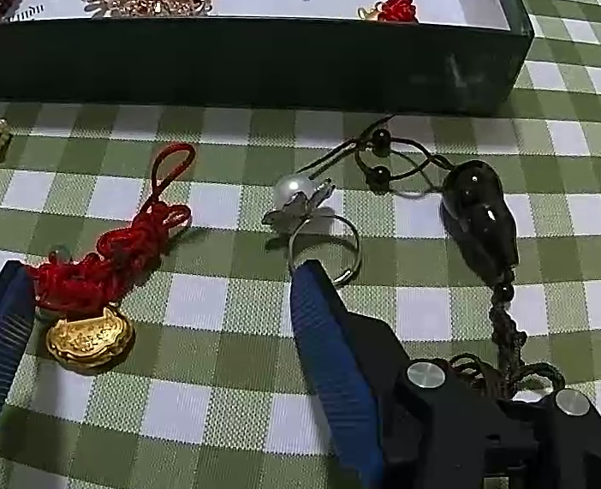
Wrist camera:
Q: ok so point column 354, row 438 and point column 209, row 209, which one is further away from the camera in this shot
A: point column 209, row 209
Q: how far is it point column 354, row 438 to point column 465, row 291
(Unit: cm) No need to be exact.
A: 6 cm
Q: Estimate the distance from the camera to point column 383, row 193. (Unit: cm) No need to be exact.
A: 15 cm
Q: How far is point column 379, row 381 located from point column 538, row 405, in cm? No need to be exact.
A: 3 cm
Q: Between point column 538, row 405 and point column 489, row 389, which is at greater depth?
A: point column 489, row 389
Q: Along the viewing direction, how far away is point column 379, row 381, in cm? No need to be exact.
A: 9 cm
Q: Along the viewing direction, how far away is point column 465, row 291, in cm? No need to be exact.
A: 14 cm
